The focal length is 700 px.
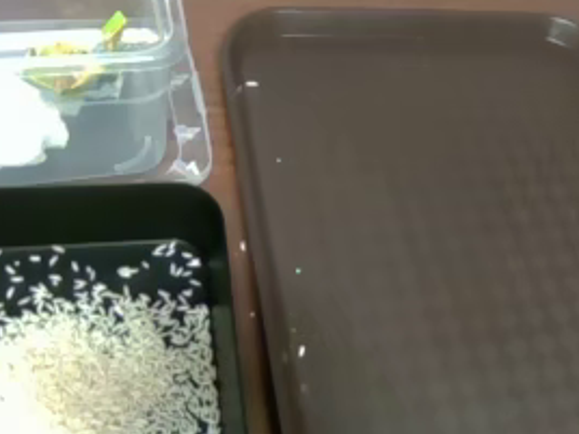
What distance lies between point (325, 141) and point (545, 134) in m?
0.159

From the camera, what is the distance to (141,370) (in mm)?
352

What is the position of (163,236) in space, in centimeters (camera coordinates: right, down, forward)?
(-6.8, 1.1, 39.5)

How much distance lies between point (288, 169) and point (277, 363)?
5.17 inches

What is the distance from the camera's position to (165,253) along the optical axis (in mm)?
393

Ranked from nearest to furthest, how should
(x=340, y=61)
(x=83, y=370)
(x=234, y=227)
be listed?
(x=83, y=370) → (x=234, y=227) → (x=340, y=61)

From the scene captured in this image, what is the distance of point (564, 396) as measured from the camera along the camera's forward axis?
367mm

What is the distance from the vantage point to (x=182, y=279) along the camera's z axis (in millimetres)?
384

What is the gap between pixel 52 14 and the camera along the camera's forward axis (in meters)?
0.454

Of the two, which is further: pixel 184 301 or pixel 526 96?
pixel 526 96

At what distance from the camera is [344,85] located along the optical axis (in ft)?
1.586

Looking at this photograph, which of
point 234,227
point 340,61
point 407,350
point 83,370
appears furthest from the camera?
point 340,61

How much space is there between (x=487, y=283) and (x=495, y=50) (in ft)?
0.687

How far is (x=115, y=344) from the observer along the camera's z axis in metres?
0.358

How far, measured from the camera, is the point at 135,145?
401 mm

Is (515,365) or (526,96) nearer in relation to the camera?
(515,365)

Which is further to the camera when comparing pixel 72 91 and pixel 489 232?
pixel 489 232

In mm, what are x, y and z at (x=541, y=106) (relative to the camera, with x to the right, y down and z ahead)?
(183, -80, 496)

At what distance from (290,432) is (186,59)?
0.254 metres

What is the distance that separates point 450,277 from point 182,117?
0.190 metres

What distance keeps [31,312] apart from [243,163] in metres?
0.144

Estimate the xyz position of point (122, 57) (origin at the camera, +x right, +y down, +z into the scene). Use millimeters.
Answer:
(-76, -73, 337)

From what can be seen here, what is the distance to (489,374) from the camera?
369 mm
